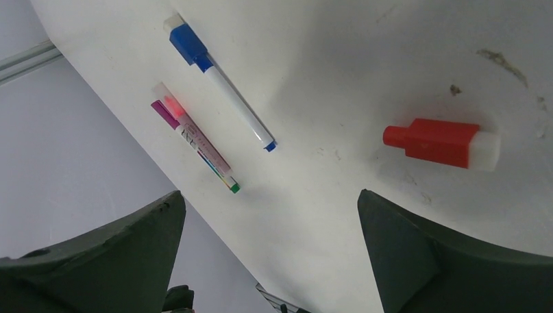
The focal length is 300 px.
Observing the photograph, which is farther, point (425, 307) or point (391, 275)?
point (391, 275)

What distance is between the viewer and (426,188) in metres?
0.141

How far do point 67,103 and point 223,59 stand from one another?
0.639 m

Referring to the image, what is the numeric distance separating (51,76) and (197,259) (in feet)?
1.739

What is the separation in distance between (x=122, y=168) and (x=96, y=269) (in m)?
0.682

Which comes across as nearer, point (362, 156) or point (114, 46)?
point (362, 156)

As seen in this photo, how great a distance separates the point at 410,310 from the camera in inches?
3.68

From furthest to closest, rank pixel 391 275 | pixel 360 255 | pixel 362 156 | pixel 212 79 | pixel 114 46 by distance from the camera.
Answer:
pixel 114 46 → pixel 360 255 → pixel 212 79 → pixel 362 156 → pixel 391 275

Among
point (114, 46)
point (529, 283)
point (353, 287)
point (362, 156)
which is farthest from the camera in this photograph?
point (114, 46)

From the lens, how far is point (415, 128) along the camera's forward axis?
0.118 metres

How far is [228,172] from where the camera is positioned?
32.0cm

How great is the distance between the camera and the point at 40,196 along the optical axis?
0.601 meters

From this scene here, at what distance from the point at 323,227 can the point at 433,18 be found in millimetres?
182

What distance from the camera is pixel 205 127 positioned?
0.293 metres

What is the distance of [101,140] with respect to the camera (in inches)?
26.62

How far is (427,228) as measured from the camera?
9.3cm

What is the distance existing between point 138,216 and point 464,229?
0.471 feet

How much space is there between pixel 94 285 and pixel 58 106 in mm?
740

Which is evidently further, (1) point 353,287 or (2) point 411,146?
(1) point 353,287

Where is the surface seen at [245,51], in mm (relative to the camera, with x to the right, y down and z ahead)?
(-18, -62, 175)

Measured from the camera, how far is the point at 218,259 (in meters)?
0.719

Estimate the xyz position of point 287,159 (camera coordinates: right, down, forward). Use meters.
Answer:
(0.008, 0.003, 0.218)

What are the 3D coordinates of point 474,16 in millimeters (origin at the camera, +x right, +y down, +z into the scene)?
(59, -41, 87)
